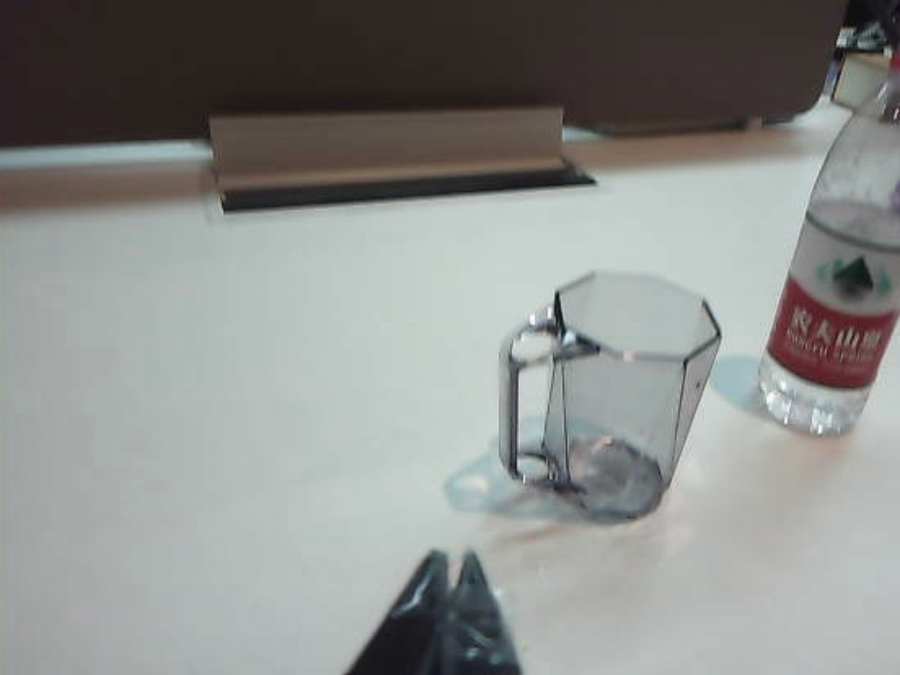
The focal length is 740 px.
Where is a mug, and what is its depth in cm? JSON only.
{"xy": [623, 390], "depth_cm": 33.1}
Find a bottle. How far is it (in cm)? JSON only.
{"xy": [853, 242], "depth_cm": 39.2}
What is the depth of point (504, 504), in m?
0.375
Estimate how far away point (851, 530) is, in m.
0.381
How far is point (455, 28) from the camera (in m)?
0.758
